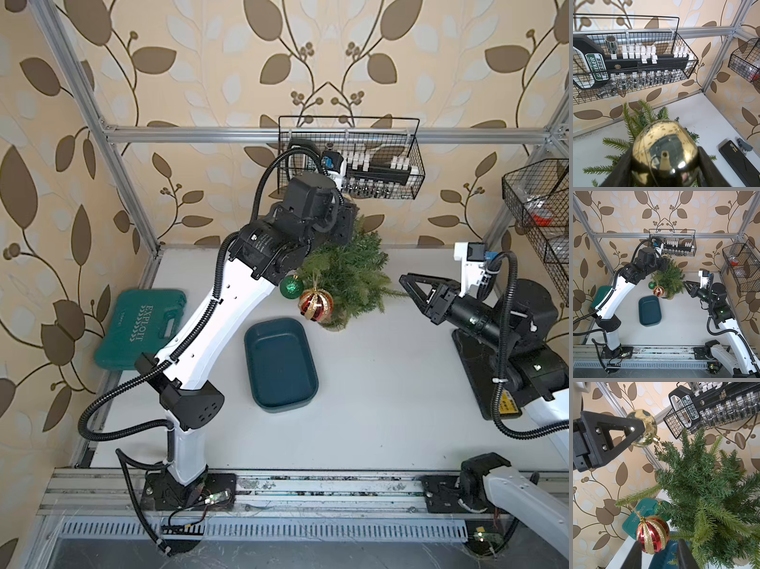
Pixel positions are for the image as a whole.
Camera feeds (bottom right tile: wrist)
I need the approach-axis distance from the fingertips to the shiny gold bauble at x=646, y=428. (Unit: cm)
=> 15.3 centimetres
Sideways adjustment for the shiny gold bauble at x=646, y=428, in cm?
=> 1.9 centimetres left
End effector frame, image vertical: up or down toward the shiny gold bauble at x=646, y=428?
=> up
